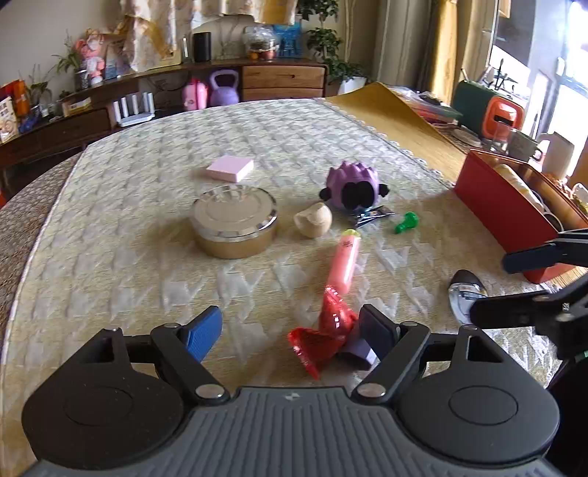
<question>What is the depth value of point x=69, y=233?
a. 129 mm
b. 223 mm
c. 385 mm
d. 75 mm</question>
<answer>b.</answer>
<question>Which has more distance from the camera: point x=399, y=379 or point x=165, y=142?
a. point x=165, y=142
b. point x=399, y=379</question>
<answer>a.</answer>
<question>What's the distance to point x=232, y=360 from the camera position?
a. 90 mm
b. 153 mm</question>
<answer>b.</answer>
